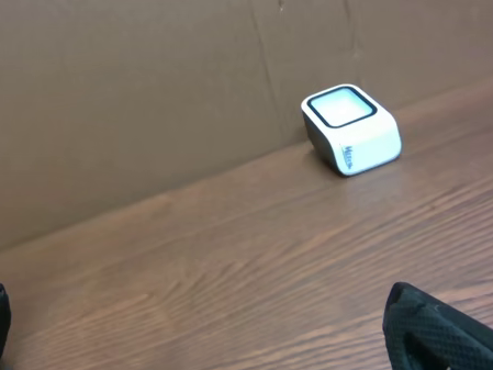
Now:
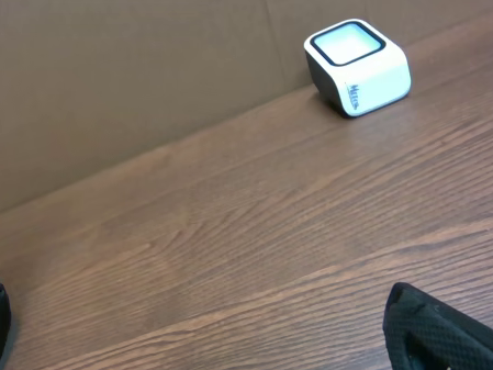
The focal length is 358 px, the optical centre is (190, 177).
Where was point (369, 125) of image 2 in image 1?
[362, 185]
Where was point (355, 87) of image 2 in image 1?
[349, 148]
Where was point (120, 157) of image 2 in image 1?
[120, 202]
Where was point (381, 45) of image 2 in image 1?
[373, 110]
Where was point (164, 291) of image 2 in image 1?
[162, 344]
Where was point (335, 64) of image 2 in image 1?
[330, 126]
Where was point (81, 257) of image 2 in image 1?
[79, 304]
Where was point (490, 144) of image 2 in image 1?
[476, 211]
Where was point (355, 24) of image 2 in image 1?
[348, 89]
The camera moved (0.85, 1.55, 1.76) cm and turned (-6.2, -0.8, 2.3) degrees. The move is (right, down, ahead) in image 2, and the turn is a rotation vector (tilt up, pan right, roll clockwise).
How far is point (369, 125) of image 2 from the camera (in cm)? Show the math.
In image 1: (362, 185)
Lens distortion: small
Corrected for the turn = (362, 185) rotated by (6.2, 0.8, -2.3) degrees = (368, 139)
Shift in y = 139 - 125 = 14 px
Pixels from centre = 139 - 177 = -38 px
Depth = (focal length · move down - pixels from centre · move ahead) / shift = (358 · 1.55 - (-38) · 1.76) / 14 = (554.9 - (-66.88)) / 14 = 621.78 / 14 = 44.4 cm
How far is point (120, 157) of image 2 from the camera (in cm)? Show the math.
In image 1: (120, 202)
Lens distortion: small
Corrected for the turn = (120, 202) rotated by (6.2, 0.8, -2.3) degrees = (126, 166)
Shift in y = 166 - 157 = 9 px, too small to triangulate
Depth by eye ≈ 66.2 cm
